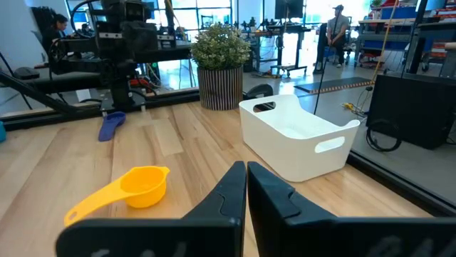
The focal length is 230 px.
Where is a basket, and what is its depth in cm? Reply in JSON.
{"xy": [300, 143], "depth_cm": 33.5}
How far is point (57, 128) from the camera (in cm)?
60.1
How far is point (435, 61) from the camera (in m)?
4.748
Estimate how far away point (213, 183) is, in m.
0.369
